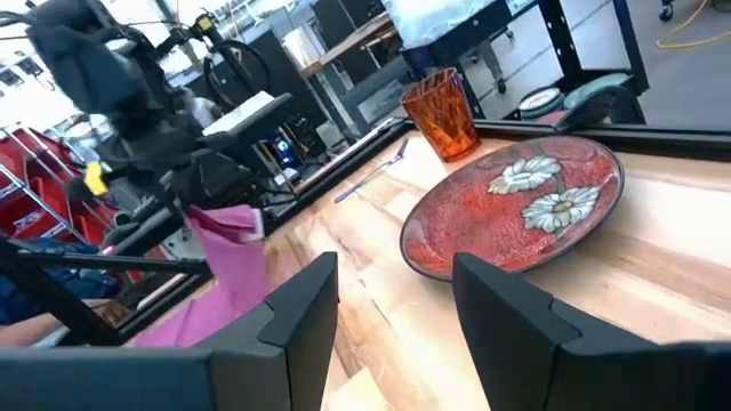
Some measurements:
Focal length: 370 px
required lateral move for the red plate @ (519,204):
Right
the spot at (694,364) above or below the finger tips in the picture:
Below
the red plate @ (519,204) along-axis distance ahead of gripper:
25 cm
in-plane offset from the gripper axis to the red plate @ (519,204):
Right 15 cm / down 7 cm
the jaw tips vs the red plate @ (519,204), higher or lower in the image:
Lower
